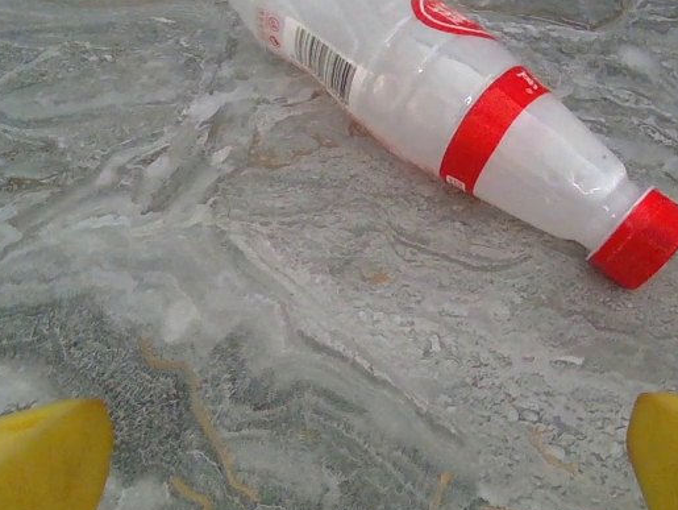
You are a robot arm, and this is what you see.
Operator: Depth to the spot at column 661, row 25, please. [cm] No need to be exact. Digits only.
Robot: 25
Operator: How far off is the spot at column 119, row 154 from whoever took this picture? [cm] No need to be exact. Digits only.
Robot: 22
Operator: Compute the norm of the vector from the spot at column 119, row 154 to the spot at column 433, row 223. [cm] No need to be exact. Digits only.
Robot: 13
